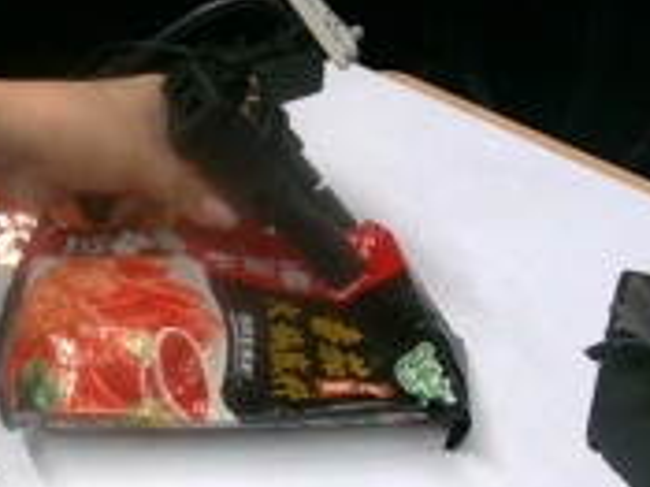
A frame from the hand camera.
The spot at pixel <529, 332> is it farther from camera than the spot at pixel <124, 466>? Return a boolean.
True
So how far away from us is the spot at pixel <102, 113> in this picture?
Around 36.1 centimetres.
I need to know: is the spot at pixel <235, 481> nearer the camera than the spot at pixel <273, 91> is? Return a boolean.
True
